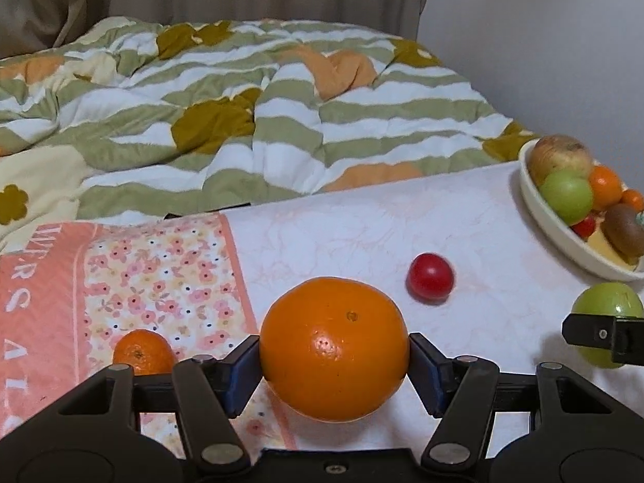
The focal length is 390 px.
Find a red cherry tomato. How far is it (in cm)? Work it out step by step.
Pixel: (430, 281)
Endpoints: (423, 300), (438, 255)
Apparent size = √((438 - 423)² + (300 - 255)²) = 47 px
Real size ≈ 3.1 cm
Depth = focal length · real size / apparent size = 390 · 3.1 / 47 = 25.7 cm
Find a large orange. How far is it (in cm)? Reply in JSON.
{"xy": [332, 339], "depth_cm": 12.4}
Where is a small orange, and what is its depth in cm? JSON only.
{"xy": [605, 183], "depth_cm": 34.9}
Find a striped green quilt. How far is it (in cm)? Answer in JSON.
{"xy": [137, 122], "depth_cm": 59.8}
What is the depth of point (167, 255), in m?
0.245
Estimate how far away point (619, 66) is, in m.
0.649
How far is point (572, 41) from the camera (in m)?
0.741
